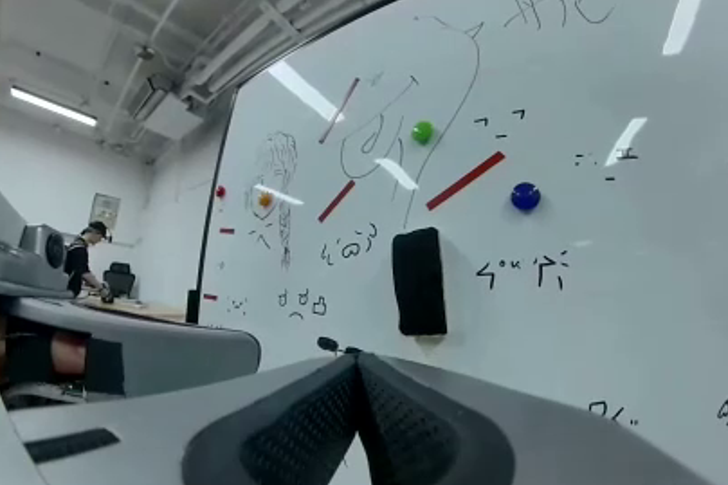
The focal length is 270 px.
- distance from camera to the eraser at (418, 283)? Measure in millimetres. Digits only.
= 282
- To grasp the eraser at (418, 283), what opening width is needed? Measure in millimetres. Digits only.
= 50
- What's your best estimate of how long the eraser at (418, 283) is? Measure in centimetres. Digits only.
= 11.3
